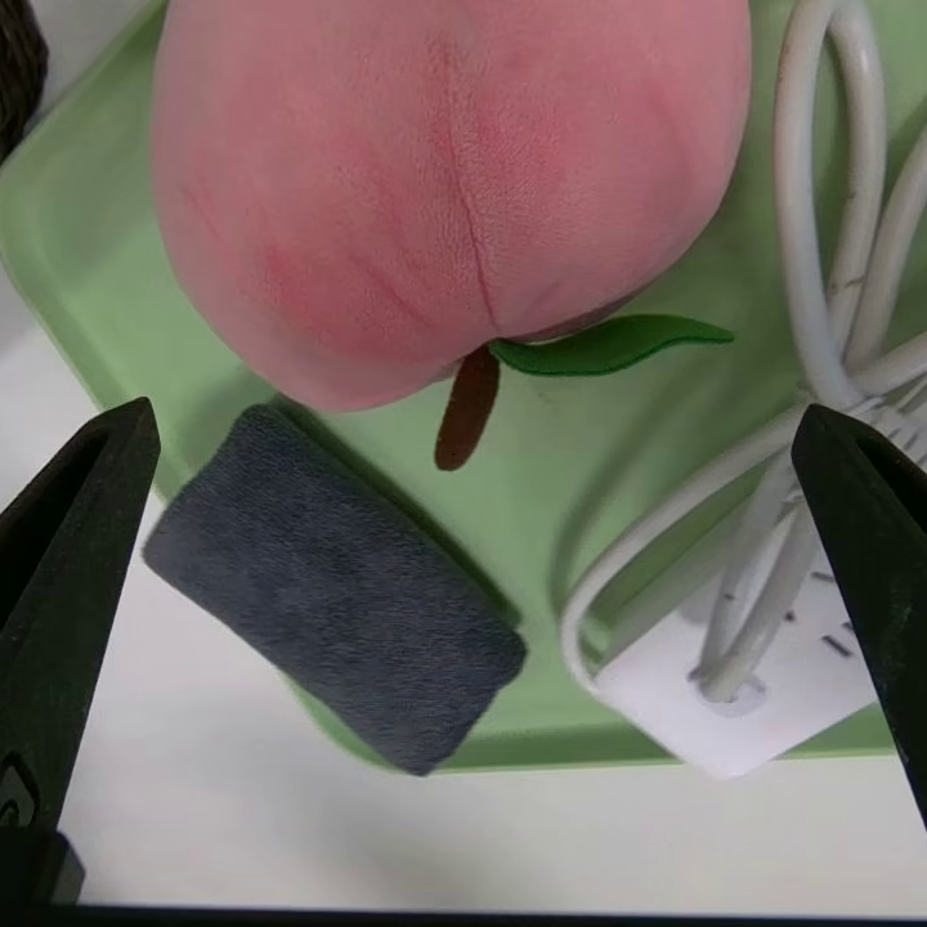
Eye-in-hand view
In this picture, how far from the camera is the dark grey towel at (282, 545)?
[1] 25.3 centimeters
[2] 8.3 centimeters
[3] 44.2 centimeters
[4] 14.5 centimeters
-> 1
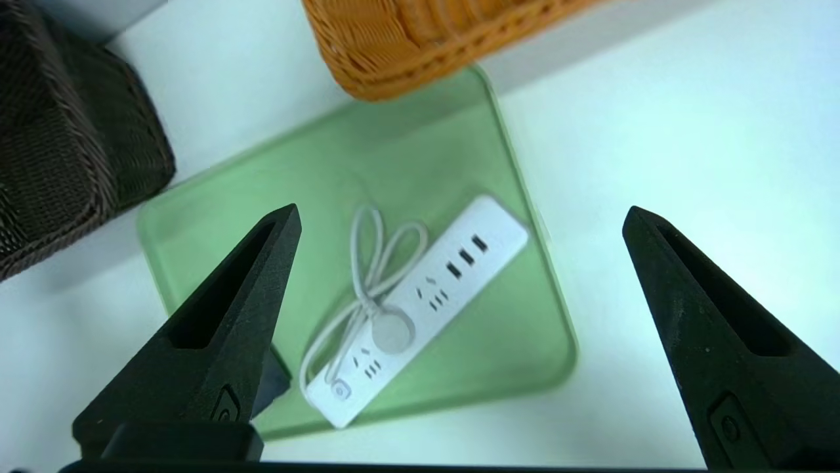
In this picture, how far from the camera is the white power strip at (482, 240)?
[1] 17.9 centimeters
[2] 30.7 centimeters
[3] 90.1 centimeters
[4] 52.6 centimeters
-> 2
